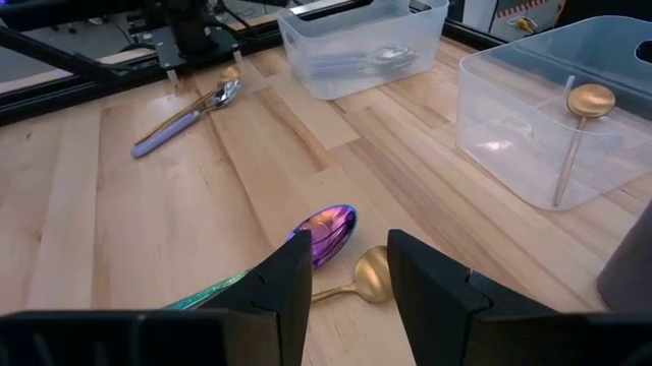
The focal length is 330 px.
how much do i slide the jaws over and up or down so they're lined up on the gold spoon at (365,282)
Measure in centimeters. Answer in JSON. Positive means left and down. Answer: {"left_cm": -1.7, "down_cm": 8.3}
sideways offset the purple-blue spoon at (324,231) vs gripper
Measure in centimeters. Answer in JSON. Use signs: + is left. Answer: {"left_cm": 1.0}
How far off is the purple-blue spoon at (324,231) from whoever took this picture in centimeters? Answer in JSON. Answer: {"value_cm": 23.7}
What's the remaining forward stroke to the gold spoon at (365,282) in centimeters? Answer in JSON. Answer: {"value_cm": 8.9}
